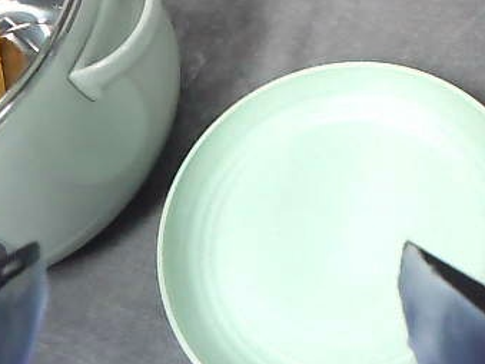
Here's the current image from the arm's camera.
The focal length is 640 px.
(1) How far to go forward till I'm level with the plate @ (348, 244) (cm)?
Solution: 19.0 cm.
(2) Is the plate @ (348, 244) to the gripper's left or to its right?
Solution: Right.
